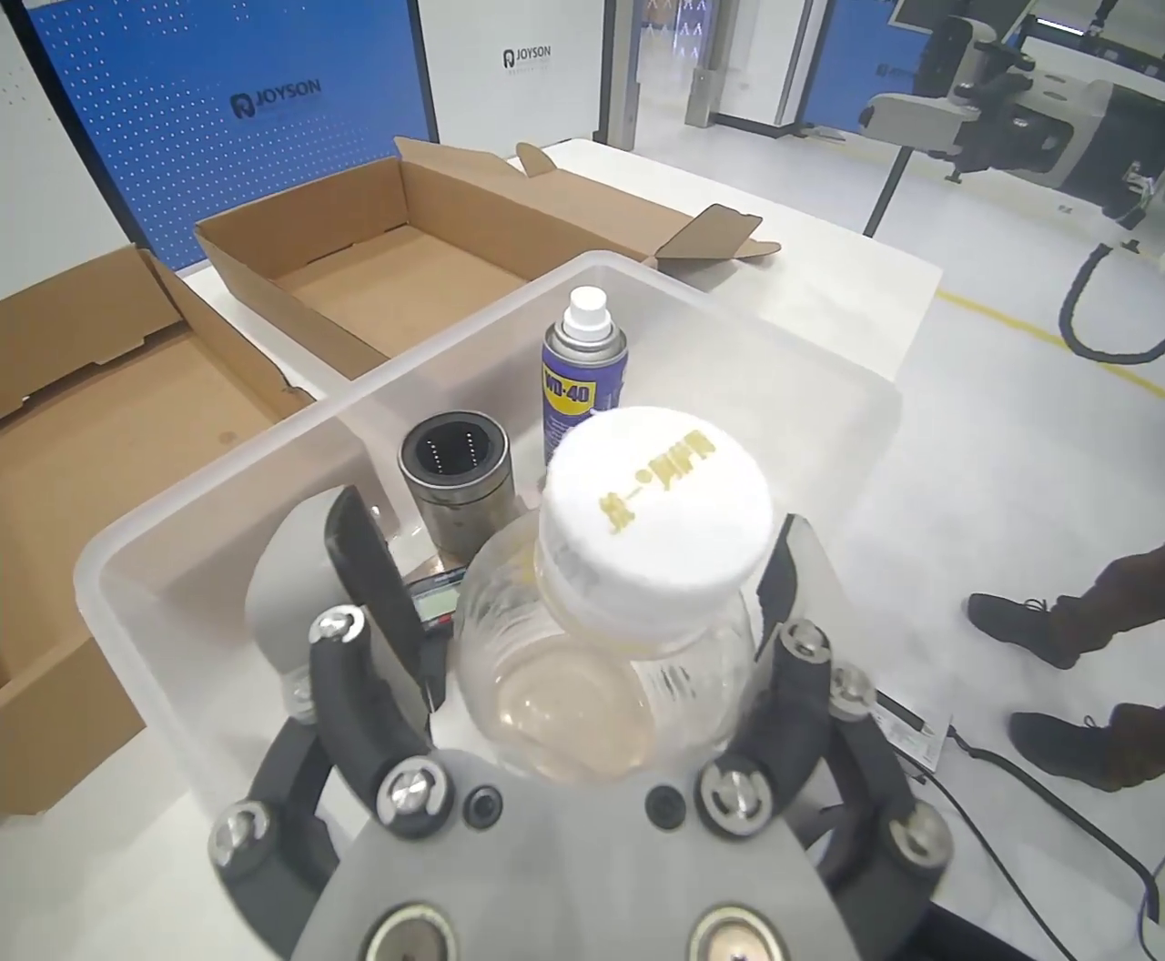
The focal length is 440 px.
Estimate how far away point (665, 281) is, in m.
0.257
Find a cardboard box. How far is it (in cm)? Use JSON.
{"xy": [127, 385], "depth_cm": 31.4}
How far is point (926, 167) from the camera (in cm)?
332.1
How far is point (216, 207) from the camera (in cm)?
174.8
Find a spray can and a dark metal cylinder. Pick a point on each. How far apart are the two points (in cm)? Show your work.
Spray can: at (584, 348), depth ≈ 20.8 cm
Dark metal cylinder: at (455, 505), depth ≈ 20.0 cm
Offset across the image ≈ 9.5 cm
Depth offset = 20.8 - 20.0 = 0.8 cm
Straight-line distance = √(offset across the image² + depth offset²) = √(9.5² + 0.8²) = 9.5 cm
